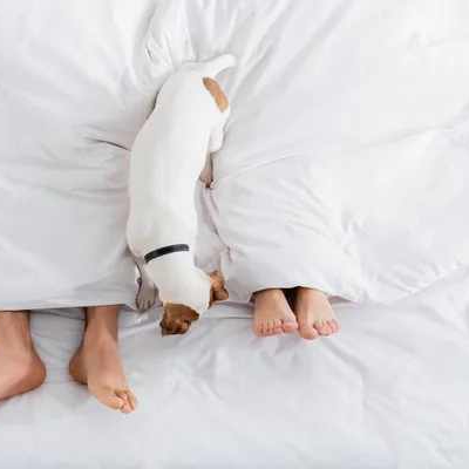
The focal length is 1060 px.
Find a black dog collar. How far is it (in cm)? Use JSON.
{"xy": [165, 251], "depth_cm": 198.9}
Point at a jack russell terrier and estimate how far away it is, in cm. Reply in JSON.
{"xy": [172, 194], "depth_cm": 199.8}
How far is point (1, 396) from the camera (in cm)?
201.6
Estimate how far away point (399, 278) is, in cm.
213.4
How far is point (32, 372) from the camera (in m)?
2.038
